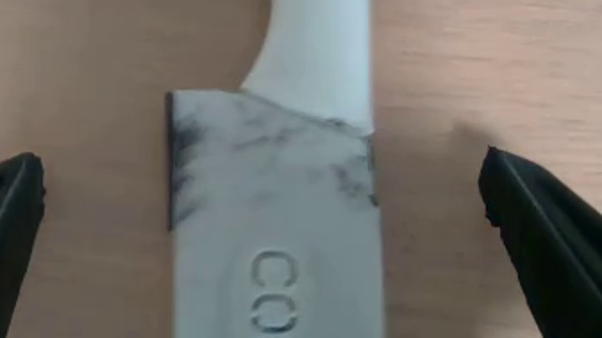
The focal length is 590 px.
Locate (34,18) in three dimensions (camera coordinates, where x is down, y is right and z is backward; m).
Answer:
(-0.039, -0.068, -0.143)

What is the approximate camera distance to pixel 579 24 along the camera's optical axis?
0.520 feet

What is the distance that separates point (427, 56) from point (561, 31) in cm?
3.4

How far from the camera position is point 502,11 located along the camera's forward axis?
0.526ft

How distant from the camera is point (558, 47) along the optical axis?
6.26 inches

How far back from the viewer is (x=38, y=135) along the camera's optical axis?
0.14 m

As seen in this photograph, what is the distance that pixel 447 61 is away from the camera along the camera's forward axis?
0.16 m

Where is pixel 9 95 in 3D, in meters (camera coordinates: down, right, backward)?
(-0.019, -0.074, -0.140)

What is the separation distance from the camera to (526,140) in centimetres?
15.6

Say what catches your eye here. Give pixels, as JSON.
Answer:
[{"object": "white knife", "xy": [277, 304]}]

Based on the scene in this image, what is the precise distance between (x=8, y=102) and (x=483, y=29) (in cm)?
12.3

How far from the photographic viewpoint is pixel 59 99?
14.1 centimetres

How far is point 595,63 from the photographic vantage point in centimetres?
15.7
